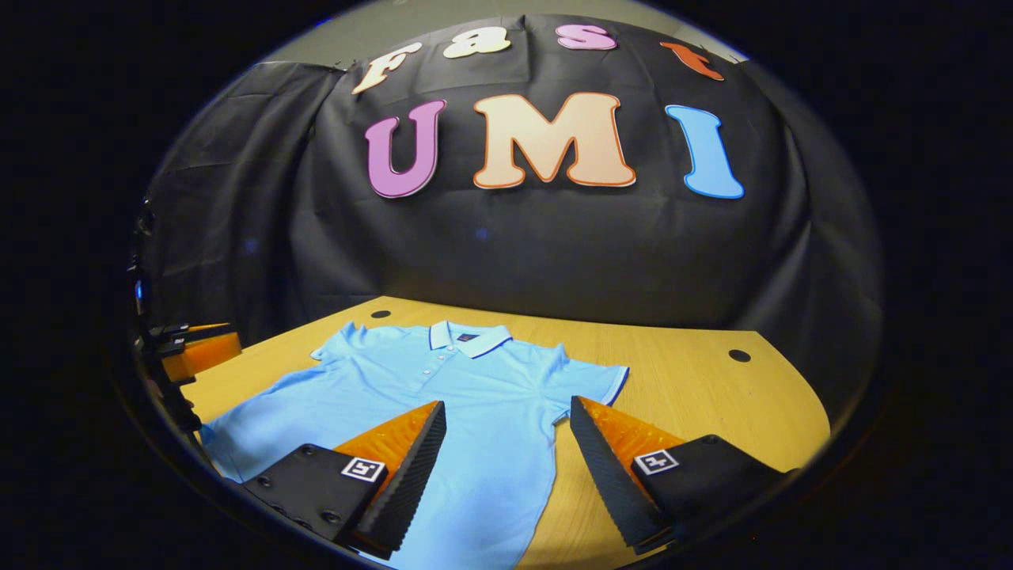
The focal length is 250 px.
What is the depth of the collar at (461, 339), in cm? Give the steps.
Actual size ~ 14.8 cm
Opposite edges: (429, 337), (502, 343)
Size in pixels = sqrt((502 - 429)**2 + (343 - 337)**2) = 73 px
Depth = focal length * actual size / size in pixels = 250 * 14.8 / 73 = 50.7 cm
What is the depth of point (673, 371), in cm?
33.9
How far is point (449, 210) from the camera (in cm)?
58.5
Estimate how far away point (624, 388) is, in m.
0.318
